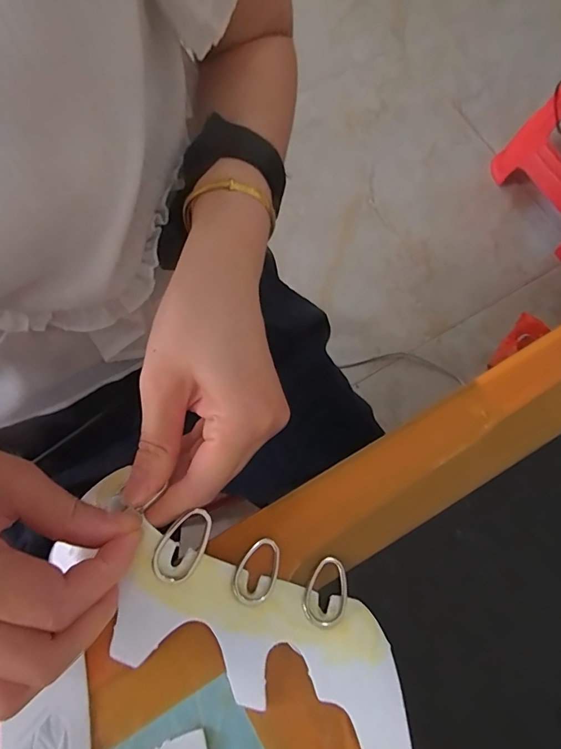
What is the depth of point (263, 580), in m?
0.195
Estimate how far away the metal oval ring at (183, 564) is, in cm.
19.2
